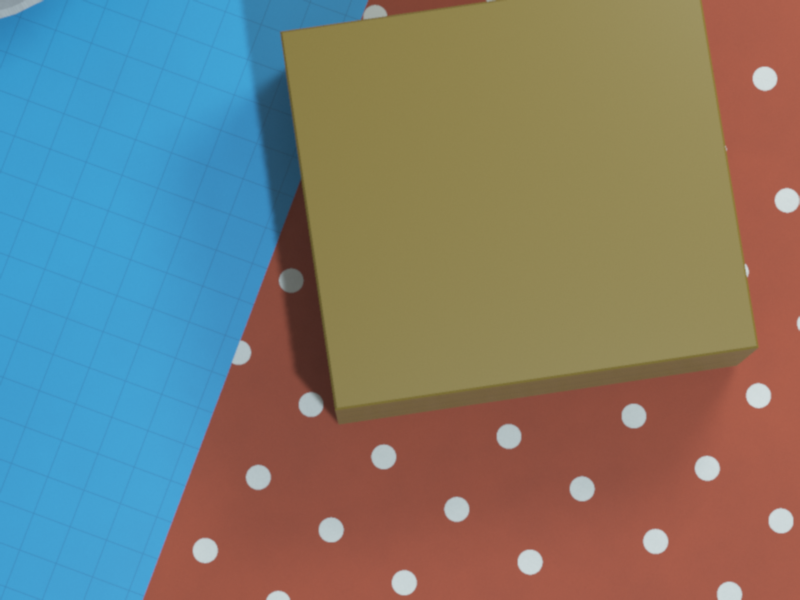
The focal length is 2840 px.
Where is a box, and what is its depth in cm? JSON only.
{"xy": [516, 201], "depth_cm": 104.5}
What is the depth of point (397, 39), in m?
1.053
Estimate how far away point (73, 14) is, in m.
1.123
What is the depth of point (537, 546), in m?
1.098
